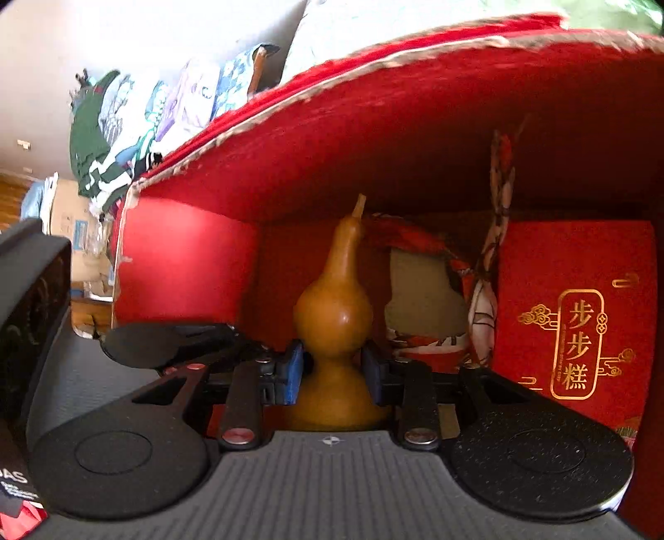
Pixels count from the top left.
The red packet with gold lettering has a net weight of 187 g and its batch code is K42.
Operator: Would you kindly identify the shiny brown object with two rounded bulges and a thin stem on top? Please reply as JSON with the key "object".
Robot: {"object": "gourd"}
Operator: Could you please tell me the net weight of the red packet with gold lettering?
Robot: 187 g
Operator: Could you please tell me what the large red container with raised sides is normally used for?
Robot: It is normally used for holding and storing things.
Operator: Give me the depth of the pale wall at (125, 50). [centimeters] A rough figure will do. Format: JSON
Robot: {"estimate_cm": 45}
Operator: For the surface at (485, 106) and the surface at (543, 224), whose distance to the camera is larger? Format: JSON
Robot: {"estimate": "surface at (543, 224)"}
Operator: How far does the cardboard box at (71, 224) lie from the point of view of this shot? [centimeters] A rough figure will do. Format: JSON
Robot: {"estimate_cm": 81}
Operator: If you stretched a string from the pale wall at (125, 50) straight to the surface at (311, 206), how long would it be? [centimeters] A rough figure will do. Format: JSON
Robot: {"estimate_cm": 70}
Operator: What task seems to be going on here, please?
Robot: Gripping an item in a box
